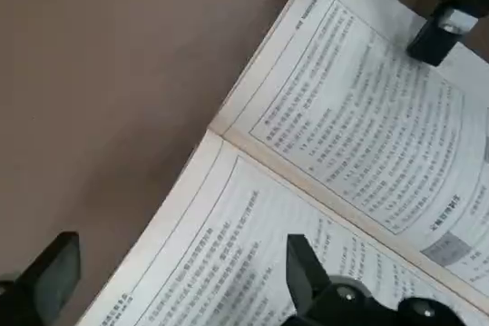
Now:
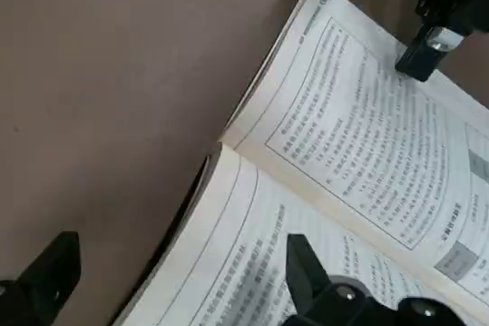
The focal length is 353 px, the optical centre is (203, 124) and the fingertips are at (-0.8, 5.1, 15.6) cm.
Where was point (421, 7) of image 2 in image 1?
out of view
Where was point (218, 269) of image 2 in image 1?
[185, 248]
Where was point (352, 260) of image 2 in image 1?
[322, 242]
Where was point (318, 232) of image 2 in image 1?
[291, 216]
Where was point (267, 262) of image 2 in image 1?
[233, 243]
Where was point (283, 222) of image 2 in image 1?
[254, 207]
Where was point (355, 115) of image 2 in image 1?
[348, 104]
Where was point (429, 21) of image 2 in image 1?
[442, 0]
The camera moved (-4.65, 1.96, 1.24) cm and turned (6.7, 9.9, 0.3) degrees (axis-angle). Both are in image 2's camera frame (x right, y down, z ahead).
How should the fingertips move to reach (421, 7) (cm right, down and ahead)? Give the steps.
In image 1: out of view, so can't triangulate
Depth by eye ≈ 26.6 cm
Right of the camera ≈ 16.6 cm
Down from the camera ≈ -8.9 cm
From the fingertips = (right, down, depth) - fingertips = (16.6, -8.9, 26.6) - (-0.8, 5.1, 15.6) = (17.4, -14.0, 11.0) cm
Is that point where the fingertips would close? no
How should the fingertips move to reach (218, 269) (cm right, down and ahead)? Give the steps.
In image 1: (185, 248)
Lens distortion: small
Corrected for the turn = (185, 248) rotated by (-6.7, -9.9, -0.3) degrees = (121, 301)
Parallax in x = 121 - 218 = -97 px
Pixels from centre = 121 - 203 = -82 px
Depth = (focal length × move right - pixels from centre × move ahead) / parallax = (353 × (-4.65) - (-82) × 1.24) / (-97) = (-1641.45 - (-101.68)) / (-97) = -1539.77 / (-97) = 15.9 cm
Right of the camera = (x - centre x) × depth / focal length = (218 - 203) × 15.9 / 353 = 0.7 cm
Down from the camera = (y - centre y) × depth / focal length = (269 - 124) × 15.9 / 353 = 6.5 cm
From the fingertips = (right, down, depth) - fingertips = (0.7, 6.5, 15.9) - (-0.8, 5.1, 15.6) = (1.5, 1.4, 0.3) cm
Is that point where the fingertips would close? maybe
